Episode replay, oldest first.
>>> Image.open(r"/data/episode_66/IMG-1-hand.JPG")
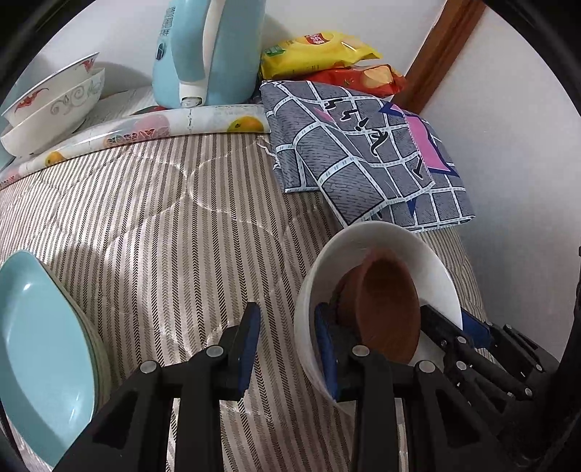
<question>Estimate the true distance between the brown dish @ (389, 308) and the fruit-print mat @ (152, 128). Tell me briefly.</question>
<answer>Roughly 26.4 centimetres in a straight line.</answer>
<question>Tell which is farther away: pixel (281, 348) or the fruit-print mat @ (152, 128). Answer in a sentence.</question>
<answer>It's the fruit-print mat @ (152, 128).</answer>
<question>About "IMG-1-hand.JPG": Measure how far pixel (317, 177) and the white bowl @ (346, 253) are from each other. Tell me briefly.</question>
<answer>Straight line: 6.6 centimetres.</answer>
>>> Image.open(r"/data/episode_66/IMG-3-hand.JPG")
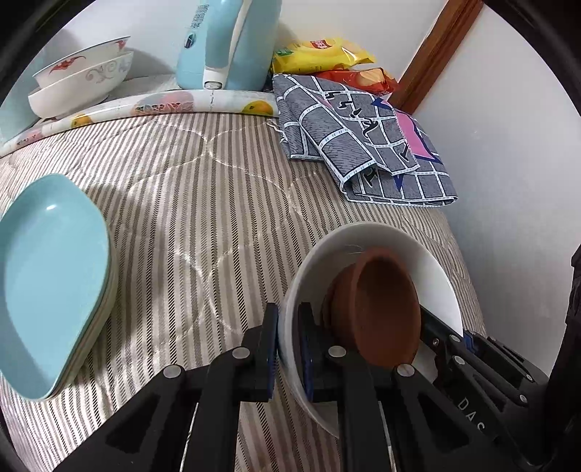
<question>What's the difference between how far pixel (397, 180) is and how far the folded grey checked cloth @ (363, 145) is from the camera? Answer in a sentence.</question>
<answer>It's 7.8 centimetres farther away.</answer>
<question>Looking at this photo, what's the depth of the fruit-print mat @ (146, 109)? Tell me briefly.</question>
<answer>Approximately 18.9 centimetres.</answer>
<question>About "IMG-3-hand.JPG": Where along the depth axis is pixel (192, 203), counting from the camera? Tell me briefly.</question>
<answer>Depth: 16.7 centimetres.</answer>
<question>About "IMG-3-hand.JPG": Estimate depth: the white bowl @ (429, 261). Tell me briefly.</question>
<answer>12.8 centimetres from the camera.</answer>
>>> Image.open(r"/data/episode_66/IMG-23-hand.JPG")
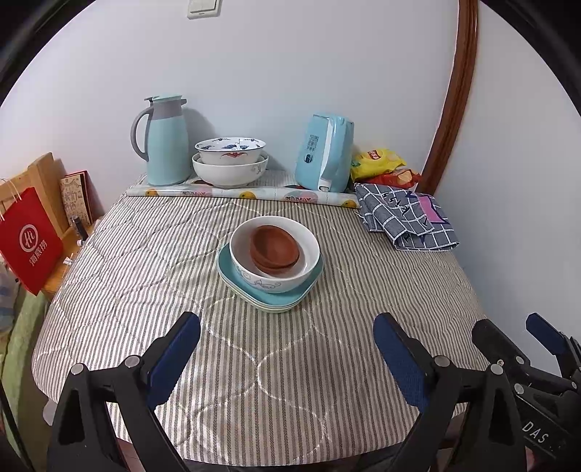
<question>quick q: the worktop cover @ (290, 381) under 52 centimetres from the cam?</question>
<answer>yes</answer>
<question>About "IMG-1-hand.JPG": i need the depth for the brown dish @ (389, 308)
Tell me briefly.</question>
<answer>Depth: 12.4 centimetres.</answer>
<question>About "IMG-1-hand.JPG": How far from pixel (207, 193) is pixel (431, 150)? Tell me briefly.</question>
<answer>Roughly 28.2 centimetres in a straight line.</answer>
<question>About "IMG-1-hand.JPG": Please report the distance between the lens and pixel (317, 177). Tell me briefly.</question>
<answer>Approximately 16.2 centimetres.</answer>
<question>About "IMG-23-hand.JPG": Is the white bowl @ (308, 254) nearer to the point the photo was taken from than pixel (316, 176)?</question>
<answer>yes</answer>
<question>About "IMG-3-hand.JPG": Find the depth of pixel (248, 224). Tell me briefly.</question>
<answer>Approximately 17.3 centimetres.</answer>
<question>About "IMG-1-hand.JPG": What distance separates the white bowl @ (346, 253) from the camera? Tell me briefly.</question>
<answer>Close to 13.1 centimetres.</answer>
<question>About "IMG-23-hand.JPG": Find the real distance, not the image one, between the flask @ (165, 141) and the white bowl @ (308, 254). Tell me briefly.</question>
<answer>About 44.4 centimetres apart.</answer>
